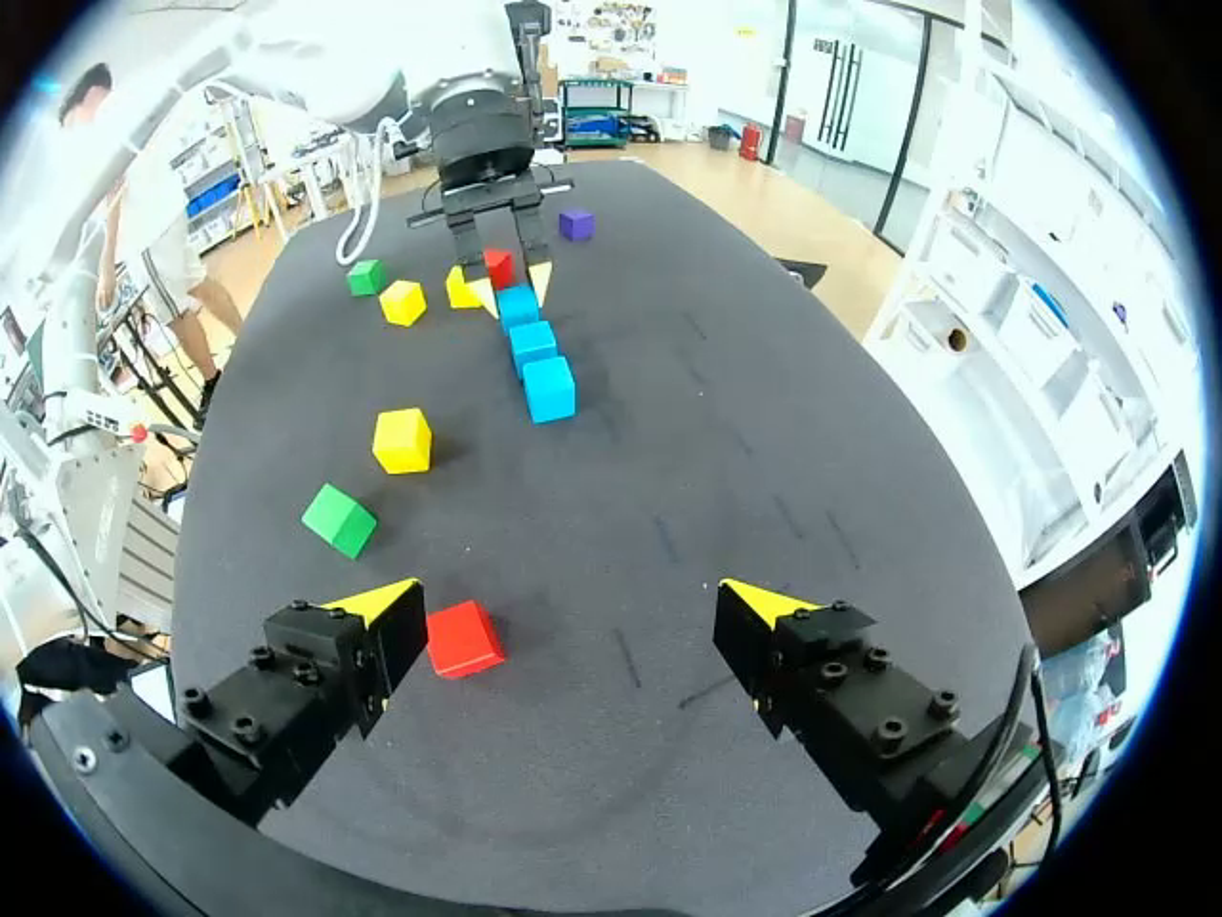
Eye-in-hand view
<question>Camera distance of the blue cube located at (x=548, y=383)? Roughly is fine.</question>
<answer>Roughly 26 centimetres.</answer>
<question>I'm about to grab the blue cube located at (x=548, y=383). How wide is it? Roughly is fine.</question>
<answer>Roughly 3 centimetres.</answer>
